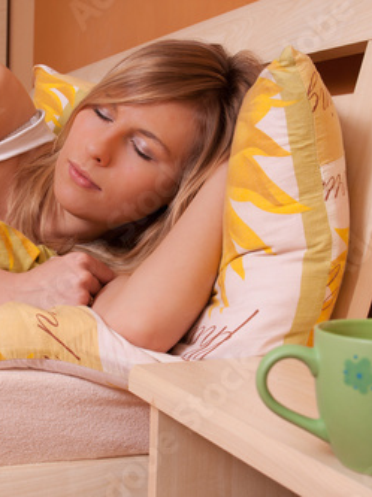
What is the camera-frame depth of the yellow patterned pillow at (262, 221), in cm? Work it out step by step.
Opposite edges: (303, 53), (220, 357)
Real size across the view ≈ 36.5 cm
Apparent size = √((303 − 220)² + (357 − 53)²) = 315 px
Focal length ≈ 680 px
Depth = focal length × real size / apparent size = 680 × 36.5 / 315 = 78.8 cm
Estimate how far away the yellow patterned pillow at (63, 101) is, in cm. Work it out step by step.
Opposite edges: (90, 82), (53, 132)
Real size across the view ≈ 13.7 cm
Apparent size = √((90 − 53)² + (132 − 82)²) = 62 px
Depth = focal length × real size / apparent size = 680 × 13.7 / 62 = 150.3 cm
